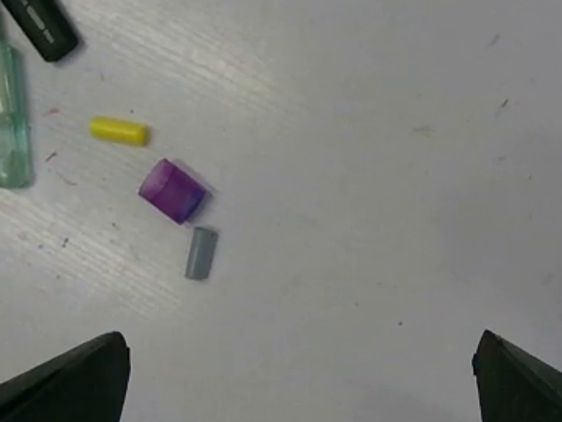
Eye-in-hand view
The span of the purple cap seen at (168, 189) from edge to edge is 3.2 centimeters.
